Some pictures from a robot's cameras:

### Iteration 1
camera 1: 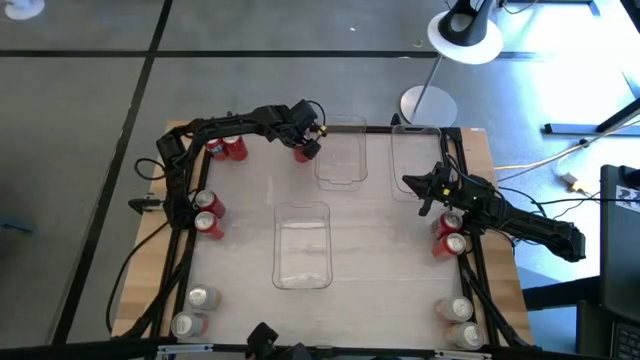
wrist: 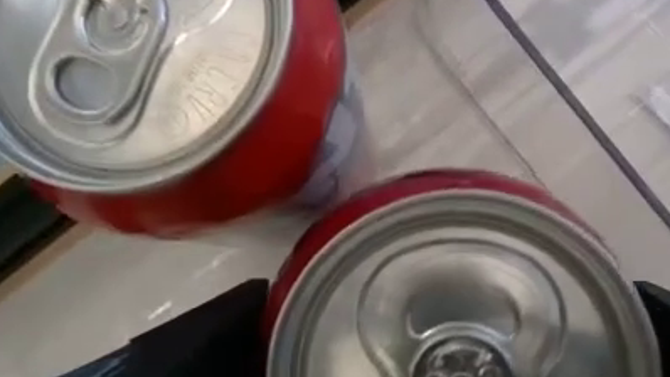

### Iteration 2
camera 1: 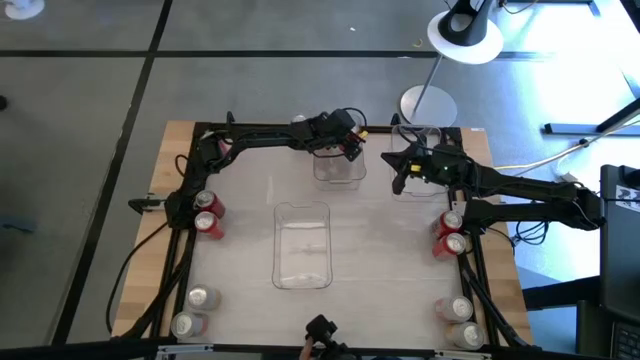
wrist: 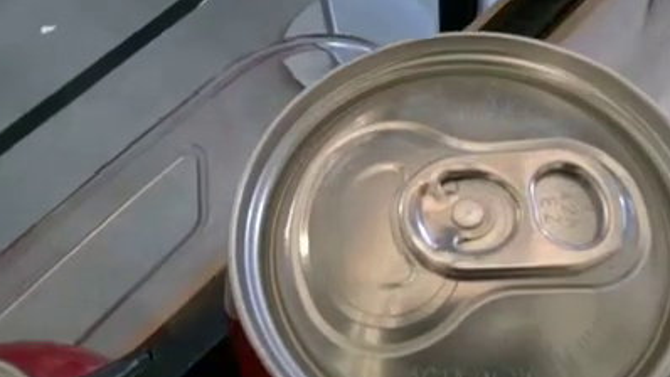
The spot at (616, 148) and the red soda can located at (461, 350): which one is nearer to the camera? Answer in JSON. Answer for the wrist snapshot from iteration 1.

{"value": "red soda can located at (461, 350)"}

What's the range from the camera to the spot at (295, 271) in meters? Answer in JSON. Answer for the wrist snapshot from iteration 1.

{"value_m": 0.087}

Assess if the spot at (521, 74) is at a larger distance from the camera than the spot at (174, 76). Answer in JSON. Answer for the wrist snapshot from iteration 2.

{"value": false}

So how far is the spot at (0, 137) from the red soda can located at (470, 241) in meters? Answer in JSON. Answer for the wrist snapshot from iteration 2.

{"value_m": 1.724}

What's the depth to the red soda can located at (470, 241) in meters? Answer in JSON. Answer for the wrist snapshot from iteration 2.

{"value_m": 0.060}

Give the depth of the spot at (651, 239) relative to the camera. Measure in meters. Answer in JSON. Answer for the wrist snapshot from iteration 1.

{"value_m": 0.186}

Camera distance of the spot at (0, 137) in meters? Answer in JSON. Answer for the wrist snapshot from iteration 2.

{"value_m": 1.525}

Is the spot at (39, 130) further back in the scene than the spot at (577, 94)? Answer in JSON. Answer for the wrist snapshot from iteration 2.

{"value": true}

